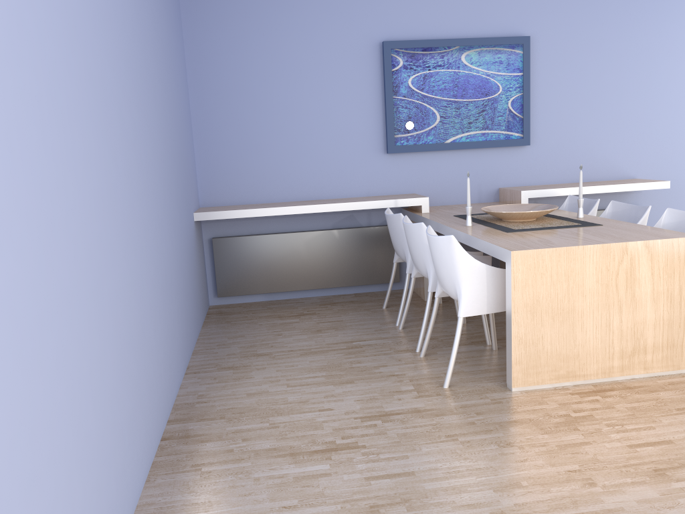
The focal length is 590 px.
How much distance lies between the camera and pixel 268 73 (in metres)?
4.81

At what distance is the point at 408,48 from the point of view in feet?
15.9

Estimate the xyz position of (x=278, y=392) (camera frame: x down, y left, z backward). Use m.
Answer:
(0.72, 0.34, -3.14)

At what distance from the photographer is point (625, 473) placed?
221cm

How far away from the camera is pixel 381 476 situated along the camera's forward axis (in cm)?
228

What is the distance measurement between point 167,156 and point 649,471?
2874mm

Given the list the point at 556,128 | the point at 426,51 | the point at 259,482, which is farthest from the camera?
the point at 556,128

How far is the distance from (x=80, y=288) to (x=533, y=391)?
220 cm

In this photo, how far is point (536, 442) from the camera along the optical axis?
247 cm

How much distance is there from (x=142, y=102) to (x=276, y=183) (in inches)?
84.3

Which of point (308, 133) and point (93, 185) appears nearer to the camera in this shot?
point (93, 185)

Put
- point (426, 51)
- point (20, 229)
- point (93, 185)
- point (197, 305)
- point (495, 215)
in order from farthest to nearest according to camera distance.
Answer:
point (426, 51) > point (197, 305) > point (495, 215) > point (93, 185) > point (20, 229)

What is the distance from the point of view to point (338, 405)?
2.94 m

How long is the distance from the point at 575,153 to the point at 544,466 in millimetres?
3677

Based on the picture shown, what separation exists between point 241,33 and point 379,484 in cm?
376

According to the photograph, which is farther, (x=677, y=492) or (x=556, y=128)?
(x=556, y=128)

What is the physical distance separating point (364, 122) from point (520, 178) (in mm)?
1474

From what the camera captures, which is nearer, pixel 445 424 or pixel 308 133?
pixel 445 424

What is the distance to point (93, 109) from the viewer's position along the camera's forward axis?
202 centimetres

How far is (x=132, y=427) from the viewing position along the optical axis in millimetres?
2212

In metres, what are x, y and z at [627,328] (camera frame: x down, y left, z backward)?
(0.36, -1.44, -3.01)

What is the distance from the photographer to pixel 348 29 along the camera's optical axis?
4.84 metres

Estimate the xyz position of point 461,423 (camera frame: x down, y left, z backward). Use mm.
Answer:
(752, -538, -2673)
